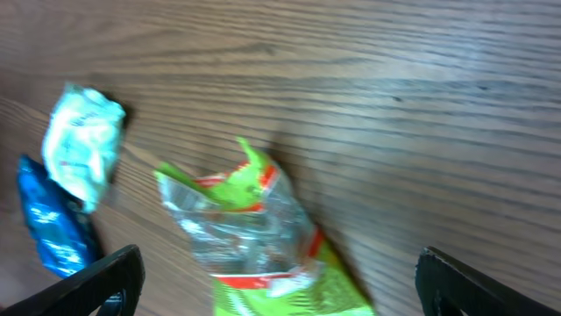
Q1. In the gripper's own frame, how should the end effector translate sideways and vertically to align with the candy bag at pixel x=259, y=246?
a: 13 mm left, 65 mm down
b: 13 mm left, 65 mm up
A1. a

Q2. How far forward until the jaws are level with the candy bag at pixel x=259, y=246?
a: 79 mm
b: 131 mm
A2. a

